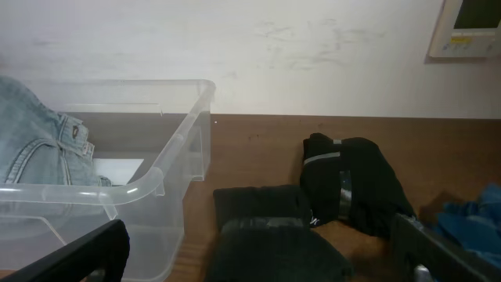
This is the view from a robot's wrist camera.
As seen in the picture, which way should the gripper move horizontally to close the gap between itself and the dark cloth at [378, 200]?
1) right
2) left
1) right
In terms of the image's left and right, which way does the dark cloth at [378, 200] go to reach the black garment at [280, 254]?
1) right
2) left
2) left
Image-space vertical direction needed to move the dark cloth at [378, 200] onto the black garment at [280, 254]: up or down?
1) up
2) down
2) down
